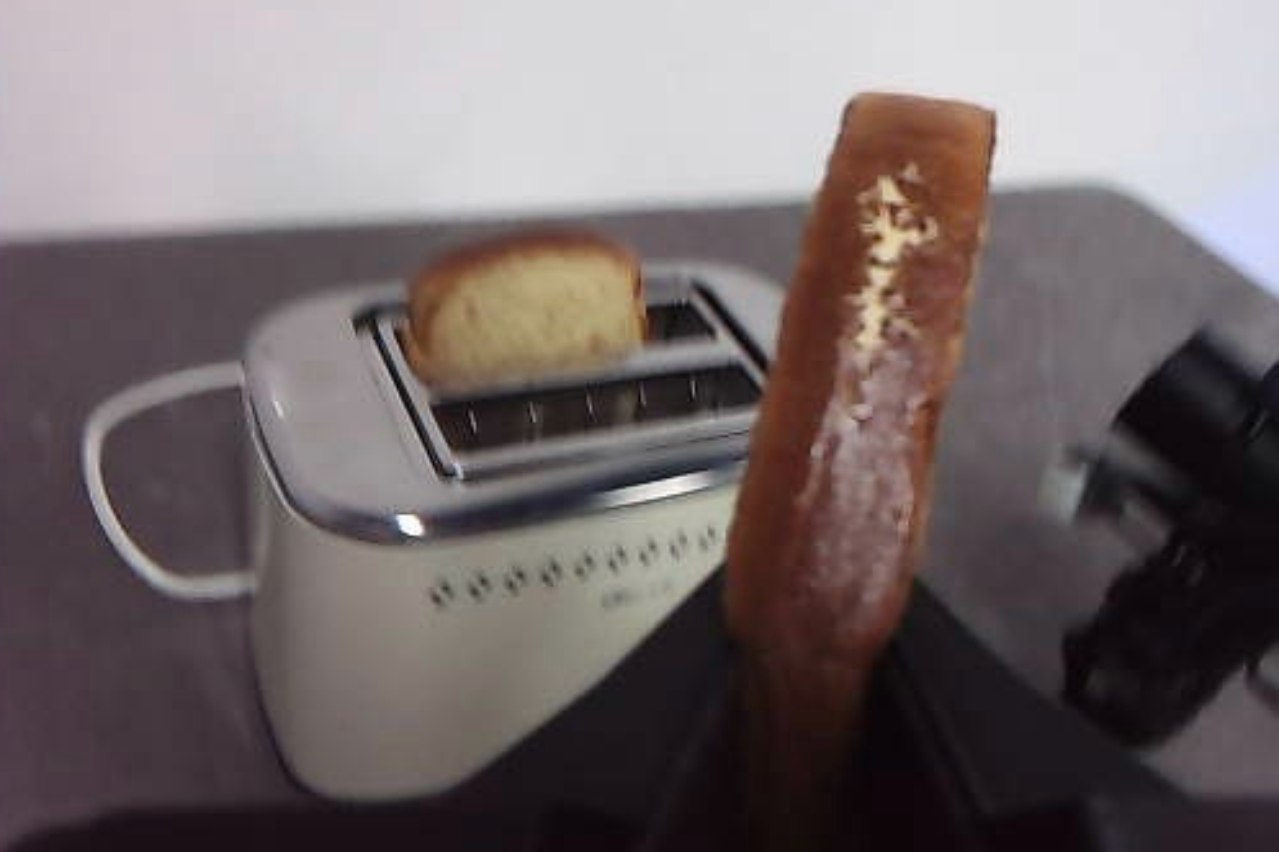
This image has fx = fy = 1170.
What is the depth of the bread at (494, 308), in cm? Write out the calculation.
Physical size ≈ 10.0 cm
Edge pixels: (408, 320), (643, 288)
Size in pixels = √((643 - 408)² + (320 - 288)²) = 237 px
Distance from the camera = focal length · physical size / size in pixels = 1170 · 10.0 / 237 = 49.4 cm
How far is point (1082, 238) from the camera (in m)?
1.181
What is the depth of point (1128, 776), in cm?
8.3
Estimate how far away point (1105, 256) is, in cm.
115.8
